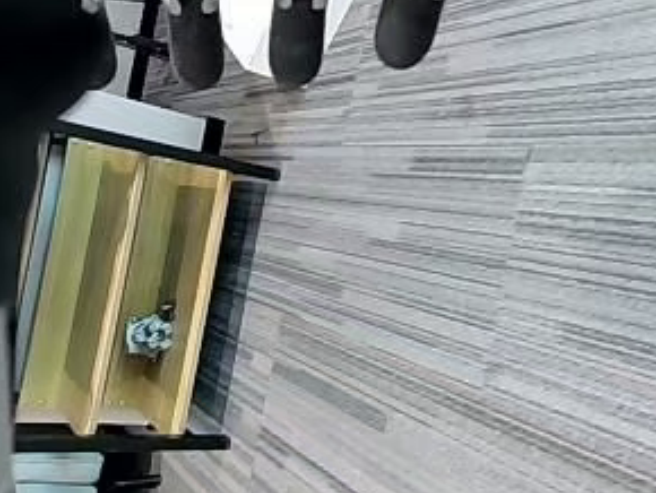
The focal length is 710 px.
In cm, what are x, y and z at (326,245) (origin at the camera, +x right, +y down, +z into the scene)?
(-0.1, -0.1, 112.4)

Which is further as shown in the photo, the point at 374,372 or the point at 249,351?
the point at 249,351

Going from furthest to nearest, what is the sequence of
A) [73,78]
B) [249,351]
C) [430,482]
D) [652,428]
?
[249,351] → [430,482] → [652,428] → [73,78]

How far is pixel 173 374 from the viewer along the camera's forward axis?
1266 mm

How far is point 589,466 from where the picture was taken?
2.463 feet

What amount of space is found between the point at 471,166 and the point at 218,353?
2.099ft

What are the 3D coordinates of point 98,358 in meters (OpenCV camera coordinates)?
(-0.379, 0.193, 1.135)

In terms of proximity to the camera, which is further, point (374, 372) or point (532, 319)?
point (374, 372)

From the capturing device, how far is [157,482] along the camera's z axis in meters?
1.45

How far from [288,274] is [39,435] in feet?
1.61

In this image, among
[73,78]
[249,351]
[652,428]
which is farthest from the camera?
[249,351]

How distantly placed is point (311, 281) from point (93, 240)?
407 mm

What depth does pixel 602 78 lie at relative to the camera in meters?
0.80

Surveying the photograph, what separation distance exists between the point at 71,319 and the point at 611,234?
0.89m

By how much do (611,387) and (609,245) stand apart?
0.14 metres

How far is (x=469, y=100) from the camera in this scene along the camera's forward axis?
0.94m

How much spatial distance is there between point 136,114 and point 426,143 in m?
0.66

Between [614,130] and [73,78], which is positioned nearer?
[73,78]

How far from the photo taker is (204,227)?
1.26m

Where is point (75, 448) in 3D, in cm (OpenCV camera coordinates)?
(-40.4, 33.4, 109.5)

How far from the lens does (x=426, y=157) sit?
3.231 feet

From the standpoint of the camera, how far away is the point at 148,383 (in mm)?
1333

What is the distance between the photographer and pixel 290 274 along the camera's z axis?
1.19 m
